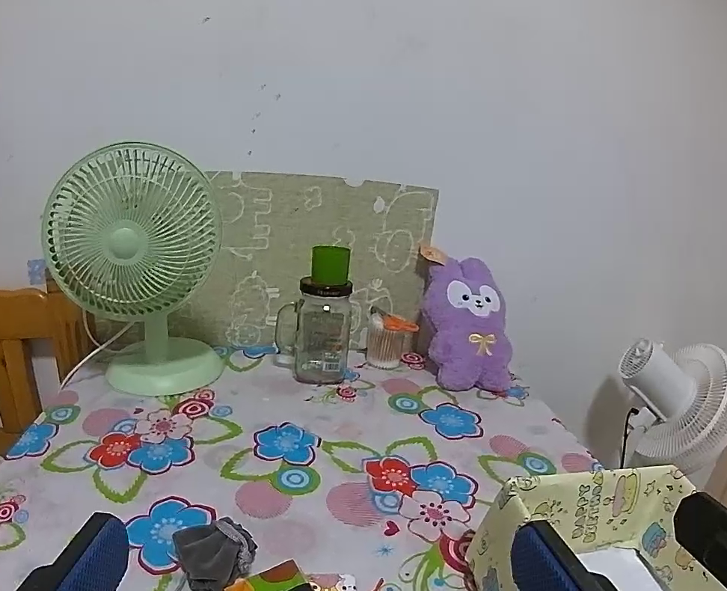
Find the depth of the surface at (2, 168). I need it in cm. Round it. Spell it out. fifty-eight centimetres
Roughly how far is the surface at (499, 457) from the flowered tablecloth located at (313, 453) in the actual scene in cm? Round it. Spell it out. twenty-two centimetres
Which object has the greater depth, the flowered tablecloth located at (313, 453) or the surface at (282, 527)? the flowered tablecloth located at (313, 453)
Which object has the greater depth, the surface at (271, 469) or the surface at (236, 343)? the surface at (236, 343)
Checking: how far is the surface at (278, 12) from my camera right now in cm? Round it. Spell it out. sixty-two centimetres
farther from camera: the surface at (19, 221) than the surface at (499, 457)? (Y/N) Y
